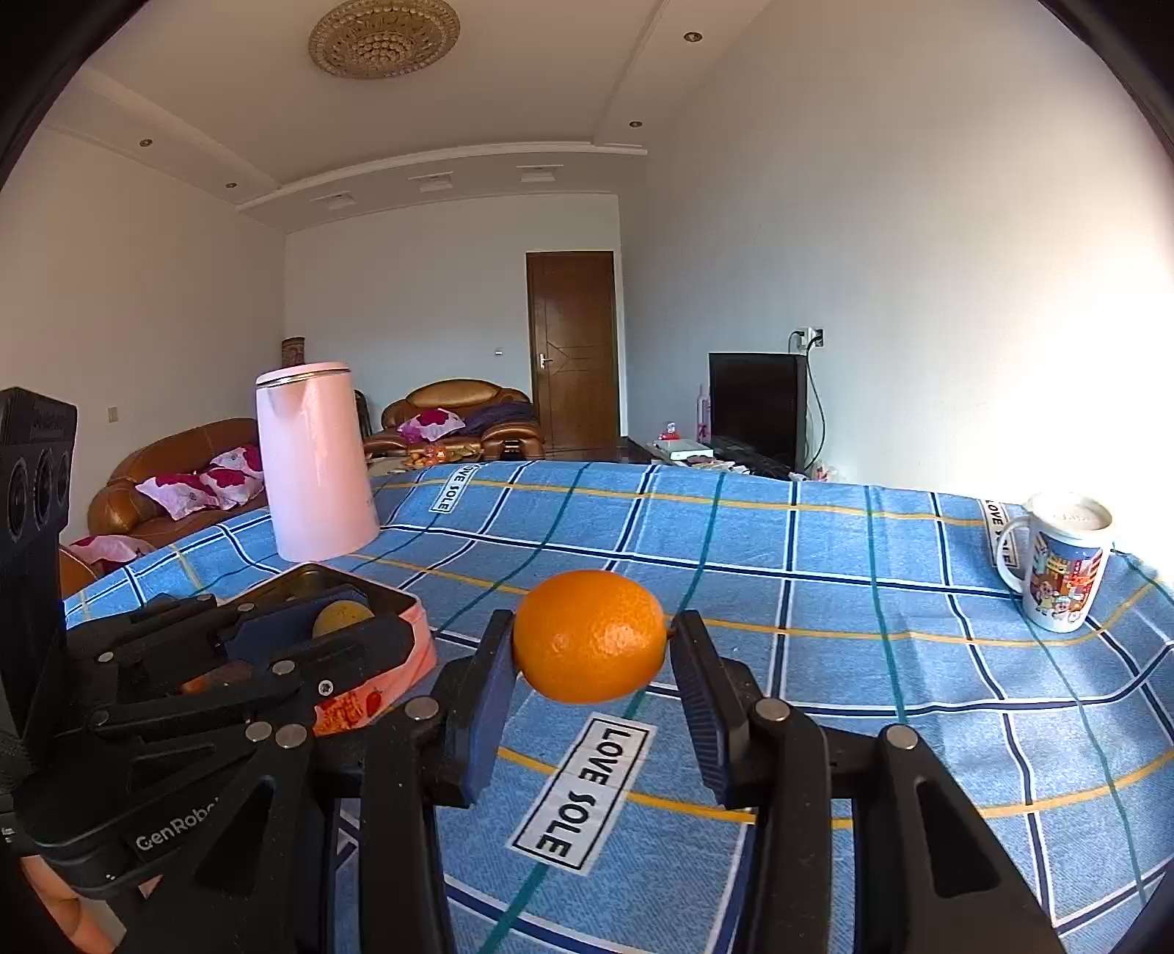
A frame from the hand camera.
Suppose a half-photo thumbnail must include the part of the plaid cloth at 866,604. Which half, right or left, should it show?
Right
If the pink kettle at 307,422 gets picked up only if it is not farther from the camera than the TV at 756,392, does the pink kettle at 307,422 get picked up?
Yes
If this image had been mistakenly mirrored left-to-right, on which side of the pink kettle at 307,422 would the TV at 756,392 appear, right or left?
Left
Suppose the robot picks up the pink kettle at 307,422, then the large orange at 588,630. Which way does its hand move between the picks, left or right?
Right
Would the test x < width / 2 evaluate to true for the plaid cloth at 866,604?
No
